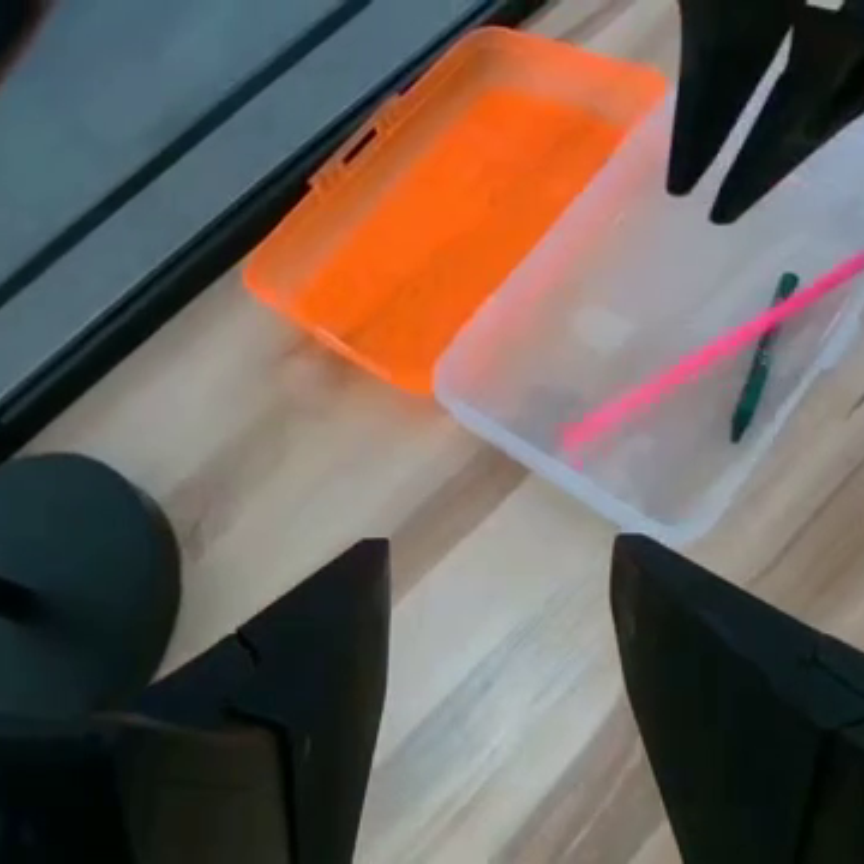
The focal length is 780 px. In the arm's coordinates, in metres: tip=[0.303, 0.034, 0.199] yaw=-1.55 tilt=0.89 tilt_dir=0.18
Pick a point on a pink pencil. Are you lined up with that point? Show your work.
Pink pencil: pixel (718, 349)
Spot straight below the gripper: (576, 768)
Gap right in the image ~ 0.080 m
Gap up in the image ~ 0.171 m
Image right, in the arm's axes = (cos(yaw), sin(yaw)) = (cos(-1.55), sin(-1.55)) = (0.021, -1.000)
Image up, in the arm's axes = (-sin(yaw), cos(yaw)) = (1.000, 0.021)
Move = gap right * image right + gap up * image up = 0.080 * (0.021, -1.000) + 0.171 * (1.000, 0.021) = (0.173, -0.076) m
New position = tip + move = (0.303, 0.034) + (0.173, -0.076) = (0.476, -0.042) m
Distance to move = sqrt(0.173**2 + (-0.076)**2) = 0.189 m
Lined up (within 0.02 m)? 0.189 >= 0.02, so no
